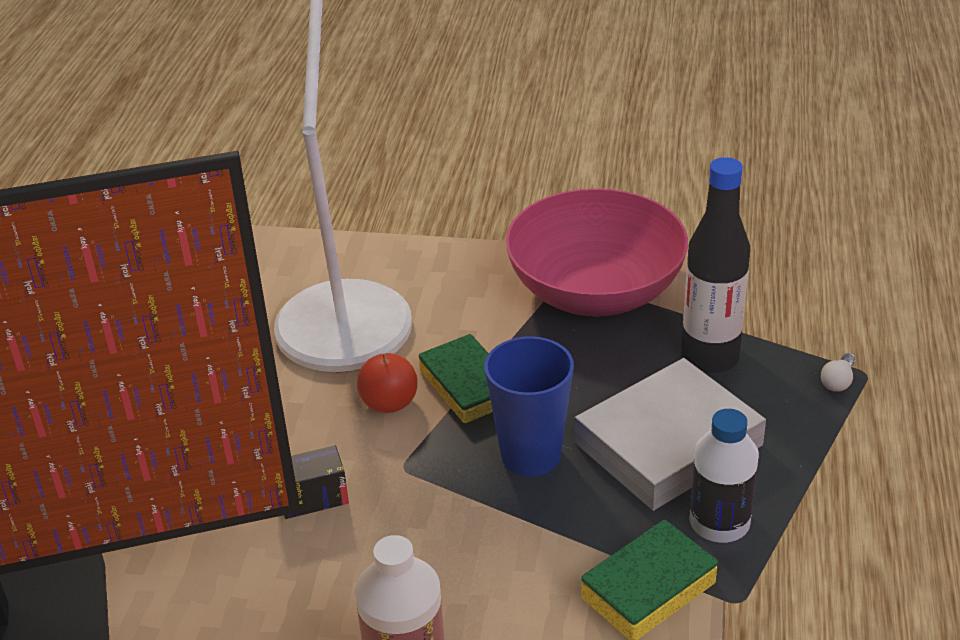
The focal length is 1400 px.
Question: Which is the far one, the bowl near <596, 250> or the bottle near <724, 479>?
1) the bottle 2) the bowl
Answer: 2

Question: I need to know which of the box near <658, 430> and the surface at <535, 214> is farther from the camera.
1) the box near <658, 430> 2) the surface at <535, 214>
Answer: 2

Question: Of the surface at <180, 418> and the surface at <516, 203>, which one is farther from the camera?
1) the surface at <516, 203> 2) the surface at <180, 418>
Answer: 1

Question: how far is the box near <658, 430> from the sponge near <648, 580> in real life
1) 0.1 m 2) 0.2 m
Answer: 2

